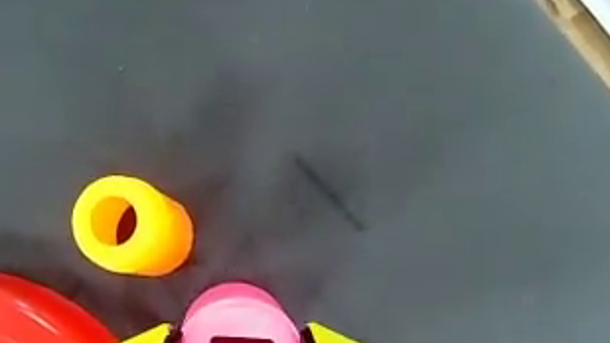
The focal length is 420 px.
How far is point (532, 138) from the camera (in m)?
0.174
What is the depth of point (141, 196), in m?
0.114
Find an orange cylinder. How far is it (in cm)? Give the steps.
Pixel: (154, 231)
Endpoints: (110, 271), (152, 188)
Size in pixels = sqrt((152 - 110)^2 + (271 - 188)^2) = 93 px
Actual size: about 2.6 cm
Distance = focal length * actual size / size in pixels = 420 * 2.6 / 93 = 11.7 cm
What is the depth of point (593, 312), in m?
0.157
